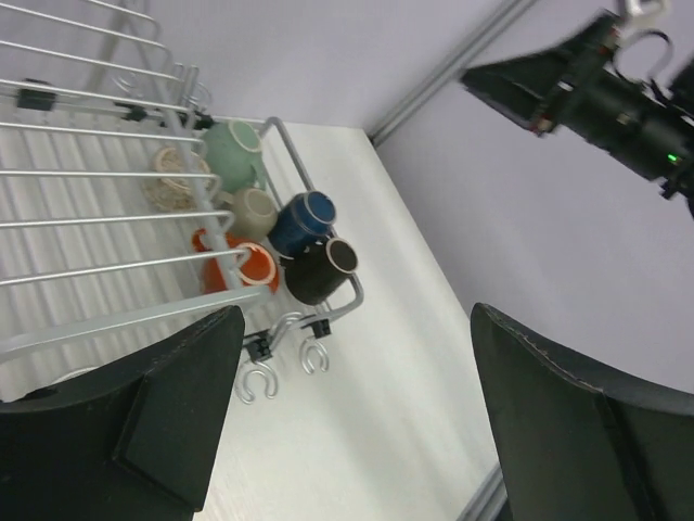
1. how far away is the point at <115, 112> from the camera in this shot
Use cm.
Looks like 46.8 cm.
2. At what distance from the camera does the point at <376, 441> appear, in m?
0.576 m.
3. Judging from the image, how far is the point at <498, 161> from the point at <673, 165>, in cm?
Around 49.9 cm, point to point.
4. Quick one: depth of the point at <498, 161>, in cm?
About 84.7 cm.
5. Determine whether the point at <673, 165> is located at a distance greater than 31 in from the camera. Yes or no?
no
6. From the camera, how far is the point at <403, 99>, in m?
Somewhere near 0.915 m.
